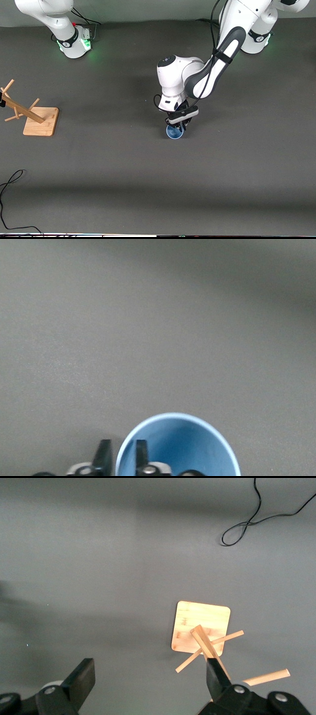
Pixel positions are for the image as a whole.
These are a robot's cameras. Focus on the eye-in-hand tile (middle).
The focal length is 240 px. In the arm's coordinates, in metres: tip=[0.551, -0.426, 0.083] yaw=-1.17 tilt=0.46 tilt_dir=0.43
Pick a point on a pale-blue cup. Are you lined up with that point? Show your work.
Pale-blue cup: at (185, 452)
Where the gripper would land: (123, 463)
Gap right in the image ≈ 0.049 m
Gap up in the image ≈ 0.008 m
Image right, in the arm's axes = (cos(yaw), sin(yaw)) = (cos(-1.17), sin(-1.17)) = (0.390, -0.921)
Image up, in the arm's axes = (-sin(yaw), cos(yaw)) = (0.921, 0.390)
Move = gap right * image right + gap up * image up = 0.049 * (0.390, -0.921) + 0.008 * (0.921, 0.390) = (0.026, -0.042) m
Goal = tip + move = (0.551, -0.426) + (0.026, -0.042) = (0.577, -0.468) m
Distance to move = sqrt(0.026^2 + (-0.042)^2) = 0.049 m
Lined up (within 0.02 m)? 0.049 >= 0.02, so no
